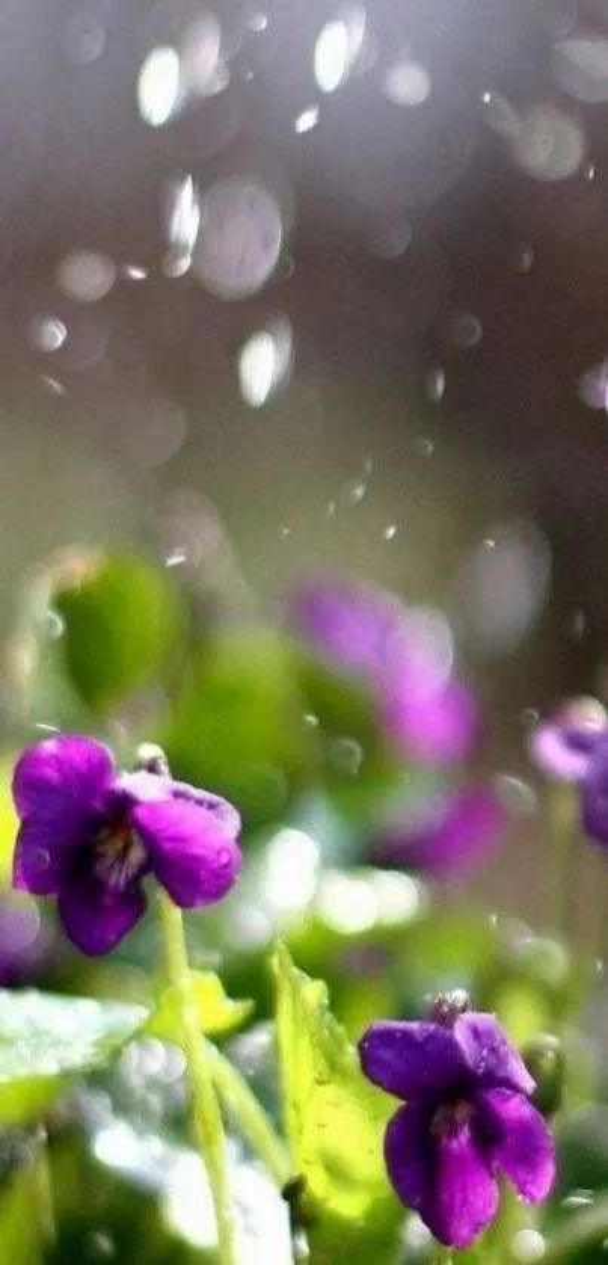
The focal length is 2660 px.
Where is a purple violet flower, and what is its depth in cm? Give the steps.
Position in the image: (459, 1117)
Opposite edges: (438, 1000), (489, 1223)
Apparent span = √((489 - 438)² + (1223 - 1000)²) = 229 px
Actual span ≈ 1.9 cm
Depth = focal length · actual span / apparent span = 2660 · 1.9 / 229 = 22.1 cm
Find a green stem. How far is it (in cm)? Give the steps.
Position in the image: (563, 858)
Opposite edges: (561, 787), (566, 939)
Apparent span = √((566 - 561)² + (939 - 787)²) = 152 px
Actual span ≈ 1.8 cm
Depth = focal length · actual span / apparent span = 2660 · 1.8 / 152 = 31.5 cm
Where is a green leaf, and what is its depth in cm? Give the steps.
Position in the image: (242, 723)
Opposite edges: (231, 631), (254, 821)
Apparent span = √((254 - 231)² + (821 - 631)²) = 191 px
Actual span ≈ 2.4 cm
Depth = focal length · actual span / apparent span = 2660 · 2.4 / 191 = 33.4 cm
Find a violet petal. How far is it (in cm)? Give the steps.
Position in the image: (459, 1190)
Opposite edges: (459, 1247), (462, 1123)
Apparent span = √((462 - 459)² + (1247 - 1123)²) = 124 px
Actual span ≈ 1.0 cm
Depth = focal length · actual span / apparent span = 2660 · 1.0 / 124 = 21.5 cm
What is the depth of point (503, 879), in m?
0.35
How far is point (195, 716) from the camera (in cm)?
32.6
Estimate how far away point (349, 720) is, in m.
0.34
